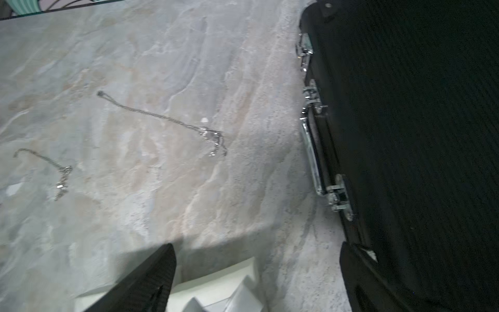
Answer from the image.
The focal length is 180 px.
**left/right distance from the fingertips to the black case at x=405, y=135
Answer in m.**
right: 0.118

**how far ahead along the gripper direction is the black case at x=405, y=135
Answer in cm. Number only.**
6.8

